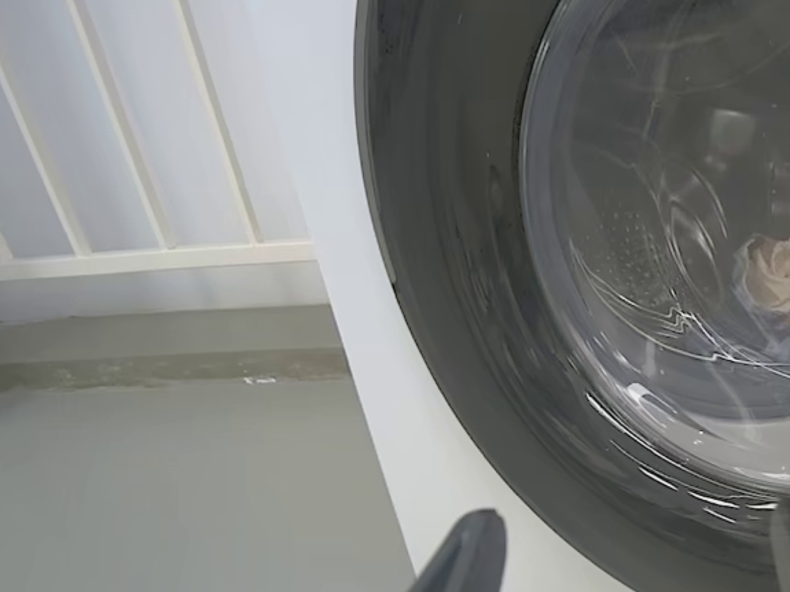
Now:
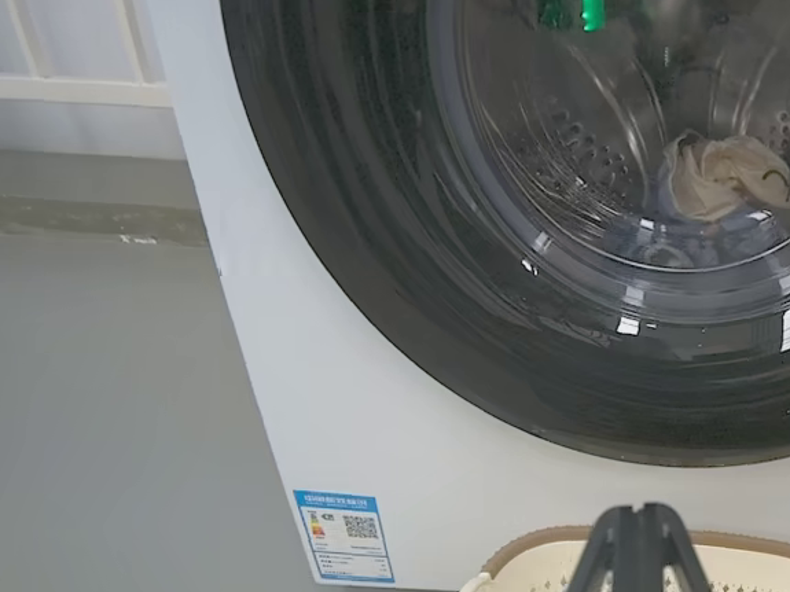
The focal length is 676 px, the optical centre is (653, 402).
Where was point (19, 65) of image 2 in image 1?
[150, 241]
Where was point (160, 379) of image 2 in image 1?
[292, 506]
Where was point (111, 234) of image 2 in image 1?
[236, 377]
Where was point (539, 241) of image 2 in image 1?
[635, 354]
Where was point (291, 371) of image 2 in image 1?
[426, 493]
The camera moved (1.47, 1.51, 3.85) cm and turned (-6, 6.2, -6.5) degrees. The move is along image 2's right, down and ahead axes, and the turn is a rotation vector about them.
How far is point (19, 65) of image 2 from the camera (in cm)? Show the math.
Same point in image 1: (150, 241)
Lens distortion: too large to triangulate
Depth by eye ≈ 98.3 cm
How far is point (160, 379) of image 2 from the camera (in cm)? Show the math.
Same point in image 1: (292, 506)
Lens distortion: too large to triangulate
Depth by eye ≈ 82.4 cm
